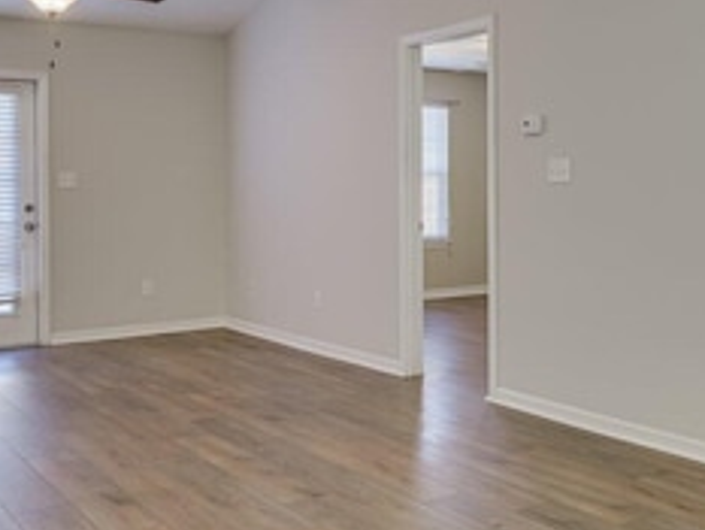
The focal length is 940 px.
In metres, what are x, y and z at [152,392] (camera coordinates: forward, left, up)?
(5.91, 1.13, -0.73)

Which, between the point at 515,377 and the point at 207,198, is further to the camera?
the point at 207,198

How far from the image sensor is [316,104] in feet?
22.3

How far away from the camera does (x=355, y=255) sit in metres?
6.36

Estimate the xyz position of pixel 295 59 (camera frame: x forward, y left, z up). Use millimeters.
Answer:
(7041, 398, 1538)

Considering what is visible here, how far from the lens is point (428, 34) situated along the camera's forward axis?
553 cm

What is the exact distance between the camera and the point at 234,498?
3870mm

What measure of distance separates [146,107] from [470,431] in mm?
4601

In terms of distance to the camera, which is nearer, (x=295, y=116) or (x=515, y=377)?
(x=515, y=377)

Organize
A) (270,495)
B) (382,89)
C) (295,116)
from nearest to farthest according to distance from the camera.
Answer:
(270,495)
(382,89)
(295,116)

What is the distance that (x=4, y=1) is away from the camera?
712cm

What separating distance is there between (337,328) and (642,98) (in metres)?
3.13

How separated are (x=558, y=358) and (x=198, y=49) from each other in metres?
4.78

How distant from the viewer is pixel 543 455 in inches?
165

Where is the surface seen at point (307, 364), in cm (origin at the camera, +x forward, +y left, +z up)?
(654, 27, -65)

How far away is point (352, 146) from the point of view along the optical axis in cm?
632

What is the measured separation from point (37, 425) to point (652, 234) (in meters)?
3.23

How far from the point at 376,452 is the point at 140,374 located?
8.39 feet

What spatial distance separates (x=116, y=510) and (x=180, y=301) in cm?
460

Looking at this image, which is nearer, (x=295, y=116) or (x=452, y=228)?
(x=295, y=116)

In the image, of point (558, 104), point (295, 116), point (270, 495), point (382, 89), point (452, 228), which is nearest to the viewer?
point (270, 495)

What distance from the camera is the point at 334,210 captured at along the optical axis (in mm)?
6592

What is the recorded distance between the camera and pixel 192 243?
832cm
